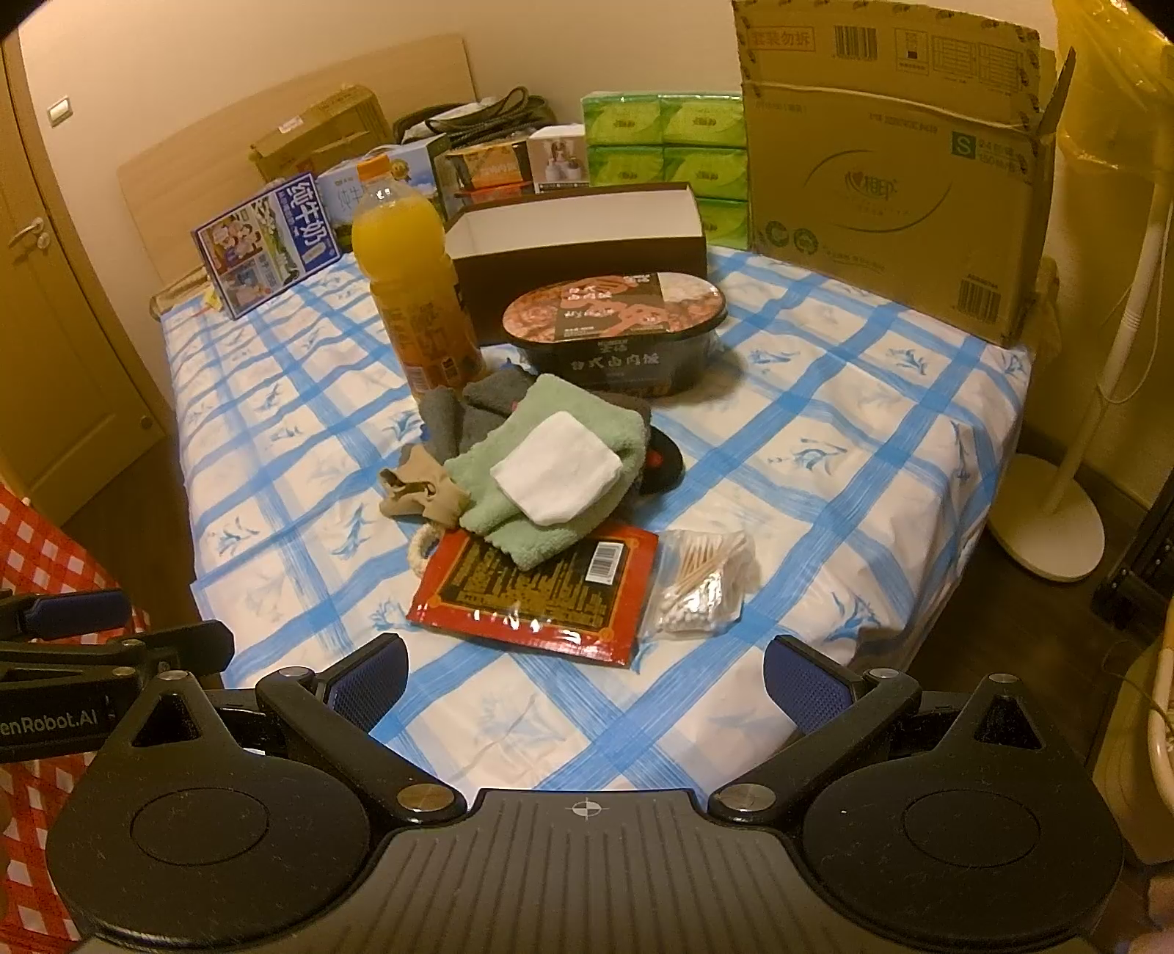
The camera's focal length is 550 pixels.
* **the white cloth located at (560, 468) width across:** 7.4 cm
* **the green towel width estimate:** 13.9 cm
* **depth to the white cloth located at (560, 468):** 38.1 cm
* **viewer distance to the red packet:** 35.6 cm
